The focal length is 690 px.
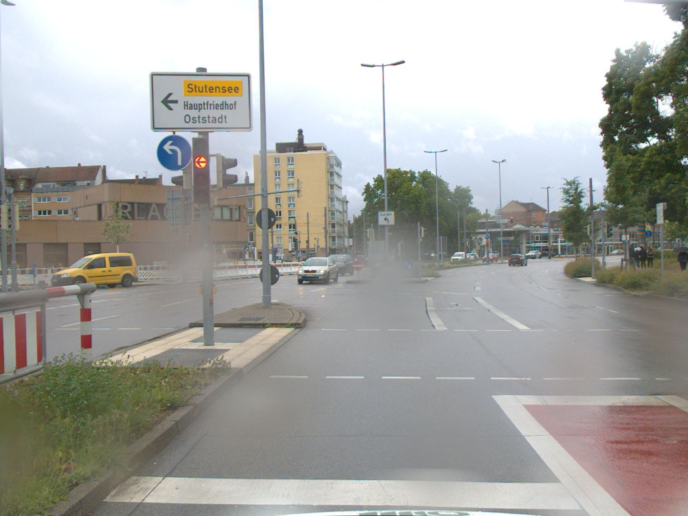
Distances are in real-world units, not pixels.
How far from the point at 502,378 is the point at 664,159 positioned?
40979 mm

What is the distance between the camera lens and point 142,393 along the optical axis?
21.4 feet

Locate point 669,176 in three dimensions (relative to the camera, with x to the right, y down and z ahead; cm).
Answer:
(2097, -498, 4382)

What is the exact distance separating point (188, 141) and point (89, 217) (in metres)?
52.6

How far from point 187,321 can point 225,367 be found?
8669 millimetres

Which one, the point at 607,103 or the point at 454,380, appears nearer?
the point at 454,380

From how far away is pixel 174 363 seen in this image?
32.3 feet

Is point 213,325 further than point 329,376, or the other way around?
point 213,325

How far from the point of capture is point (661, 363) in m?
9.95

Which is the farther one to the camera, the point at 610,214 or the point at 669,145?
the point at 669,145

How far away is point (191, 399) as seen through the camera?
6721 mm

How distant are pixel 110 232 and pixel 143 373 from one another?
45.2 meters

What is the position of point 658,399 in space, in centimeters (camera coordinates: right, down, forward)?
(339, 145, 734)

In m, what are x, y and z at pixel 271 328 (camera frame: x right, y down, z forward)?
(-1.53, 1.43, 14.82)

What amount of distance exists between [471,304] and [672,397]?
578 inches

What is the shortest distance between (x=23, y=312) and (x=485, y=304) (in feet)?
53.7

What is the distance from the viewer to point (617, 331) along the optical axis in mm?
13942

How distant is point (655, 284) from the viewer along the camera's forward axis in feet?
84.9

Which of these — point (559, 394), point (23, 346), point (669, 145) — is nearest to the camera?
point (23, 346)

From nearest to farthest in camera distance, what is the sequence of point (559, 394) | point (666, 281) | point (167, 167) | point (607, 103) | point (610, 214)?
1. point (559, 394)
2. point (167, 167)
3. point (666, 281)
4. point (610, 214)
5. point (607, 103)

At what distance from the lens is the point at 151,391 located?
7.35 meters

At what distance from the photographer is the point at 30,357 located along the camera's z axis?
708cm

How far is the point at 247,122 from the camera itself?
39.6ft
